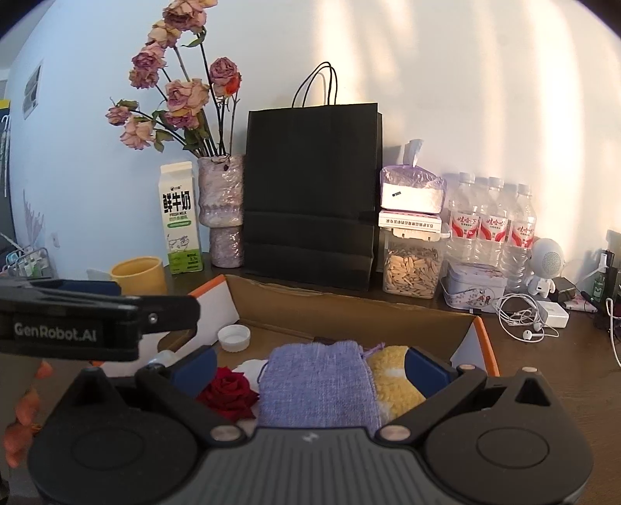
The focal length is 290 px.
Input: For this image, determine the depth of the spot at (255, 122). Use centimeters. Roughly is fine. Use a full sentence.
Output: In this image, the depth of the spot at (255, 122) is roughly 48cm.
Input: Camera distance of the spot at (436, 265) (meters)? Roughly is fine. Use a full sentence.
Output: Relative to the camera, the spot at (436, 265) sits at a depth of 0.46m.
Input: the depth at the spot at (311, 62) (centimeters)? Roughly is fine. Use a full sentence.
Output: The spot at (311, 62) has a depth from the camera of 49cm.
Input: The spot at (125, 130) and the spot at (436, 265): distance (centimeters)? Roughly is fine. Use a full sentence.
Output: In the real scene, the spot at (125, 130) and the spot at (436, 265) are separated by 64cm, point to point.
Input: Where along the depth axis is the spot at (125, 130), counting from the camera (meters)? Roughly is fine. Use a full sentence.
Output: The spot at (125, 130) lies at roughly 0.42m from the camera.
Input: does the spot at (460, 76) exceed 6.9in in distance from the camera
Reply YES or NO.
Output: YES
